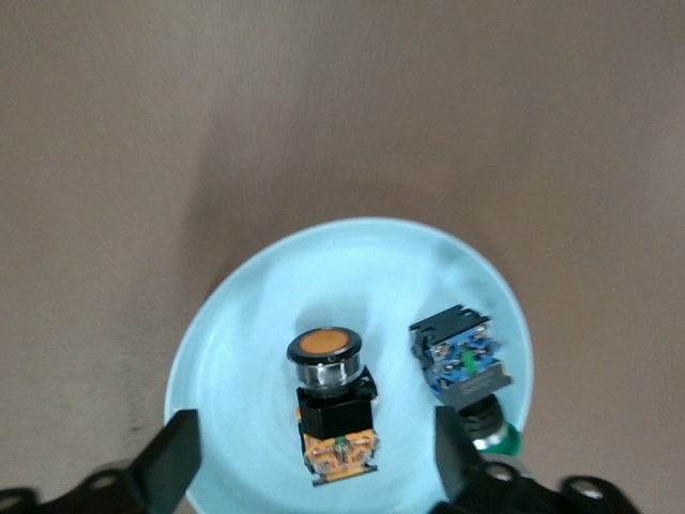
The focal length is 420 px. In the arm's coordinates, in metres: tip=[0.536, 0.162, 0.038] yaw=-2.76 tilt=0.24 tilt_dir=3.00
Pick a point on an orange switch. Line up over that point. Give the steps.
Orange switch: pixel (329, 403)
Going straight down, the gripper lands at: (313, 394)
Error right in the image ~ 0.006 m
Error up in the image ~ -0.004 m
Image right, in the arm's axes = (cos(yaw), sin(yaw)) = (cos(-2.76), sin(-2.76)) = (-0.928, -0.372)
Image up, in the arm's axes = (-sin(yaw), cos(yaw)) = (0.372, -0.928)
Move = error right * image right + error up * image up = 0.006 * (-0.928, -0.372) + (-0.004) * (0.372, -0.928) = (-0.007, 0.001) m
Target = tip + move = (0.536, 0.162) + (-0.007, 0.001) = (0.529, 0.163) m
Length of the move = sqrt((-0.007)**2 + 0.001**2) = 0.007 m
Lined up before moving (within 0.02 m)? 0.007 < 0.02, so yes
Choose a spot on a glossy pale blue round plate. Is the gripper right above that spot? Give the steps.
Glossy pale blue round plate: pixel (268, 320)
Going straight down, the gripper lands at: (313, 394)
Error right in the image ~ -0.018 m
Error up in the image ~ 0.025 m
Image right, in the arm's axes = (cos(yaw), sin(yaw)) = (cos(-2.76), sin(-2.76)) = (-0.928, -0.372)
Image up, in the arm's axes = (-sin(yaw), cos(yaw)) = (0.372, -0.928)
Move = error right * image right + error up * image up = -0.018 * (-0.928, -0.372) + 0.025 * (0.372, -0.928) = (0.026, -0.017) m
Target = tip + move = (0.536, 0.162) + (0.026, -0.017) = (0.562, 0.145) m
Length of the move = sqrt(0.026**2 + (-0.017)**2) = 0.031 m
Lined up (within 0.02 m)? 0.031 >= 0.02, so no
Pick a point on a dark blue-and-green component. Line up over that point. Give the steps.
Dark blue-and-green component: pixel (463, 360)
Going straight down, the gripper lands at: (313, 394)
Error right in the image ~ 0.073 m
Error up in the image ~ 0.006 m
Image right, in the arm's axes = (cos(yaw), sin(yaw)) = (cos(-2.76), sin(-2.76)) = (-0.928, -0.372)
Image up, in the arm's axes = (-sin(yaw), cos(yaw)) = (0.372, -0.928)
Move = error right * image right + error up * image up = 0.073 * (-0.928, -0.372) + 0.006 * (0.372, -0.928) = (-0.066, -0.033) m
Target = tip + move = (0.536, 0.162) + (-0.066, -0.033) = (0.470, 0.129) m
Length of the move = sqrt((-0.066)**2 + (-0.033)**2) = 0.074 m
Lined up before moving (within 0.02 m)? 0.074 >= 0.02, so no
